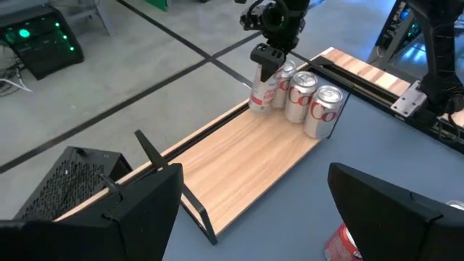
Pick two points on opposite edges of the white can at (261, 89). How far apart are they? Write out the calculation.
Real size: about 5.7 cm
Endpoints: (251, 87), (275, 92)
Size in the image = sqrt((275 - 251)^2 + (92 - 87)^2) = 25 px
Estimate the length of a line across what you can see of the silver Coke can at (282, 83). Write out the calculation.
Real size: about 12.4 cm
Endpoints: (275, 107), (290, 60)
Size in the image = sqrt((290 - 275)^2 + (107 - 60)^2) = 49 px
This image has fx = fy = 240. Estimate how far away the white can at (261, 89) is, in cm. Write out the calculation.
Depth = focal length * real size / size in the image = 240 * 5.7 / 25 = 54.7 cm
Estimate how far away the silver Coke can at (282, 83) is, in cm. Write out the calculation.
Depth = focal length * real size / size in the image = 240 * 12.4 / 49 = 60.7 cm
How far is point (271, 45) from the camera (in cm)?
45.7
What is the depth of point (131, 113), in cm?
185.1
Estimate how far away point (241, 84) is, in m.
2.079
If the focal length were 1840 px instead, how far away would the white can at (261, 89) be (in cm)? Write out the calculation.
Depth = focal length * real size / size in the image = 1840 * 5.7 / 25 = 419.5 cm
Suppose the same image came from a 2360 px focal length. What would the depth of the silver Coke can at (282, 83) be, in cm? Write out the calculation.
Depth = focal length * real size / size in the image = 2360 * 12.4 / 49 = 597.2 cm
